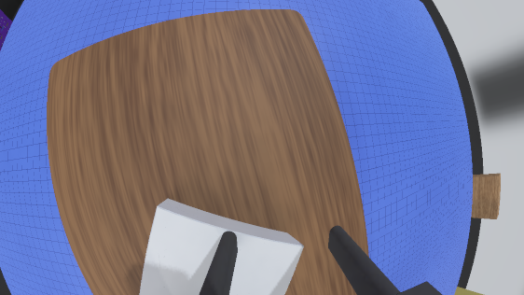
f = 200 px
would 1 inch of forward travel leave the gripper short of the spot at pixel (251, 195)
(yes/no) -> yes
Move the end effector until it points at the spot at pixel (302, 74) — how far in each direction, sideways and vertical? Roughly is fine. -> right by 1 inch / up by 5 inches
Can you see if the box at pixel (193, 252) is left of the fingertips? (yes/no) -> yes
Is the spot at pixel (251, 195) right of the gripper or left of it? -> left
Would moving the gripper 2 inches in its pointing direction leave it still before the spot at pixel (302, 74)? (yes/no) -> yes
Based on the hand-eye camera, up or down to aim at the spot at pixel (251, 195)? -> up
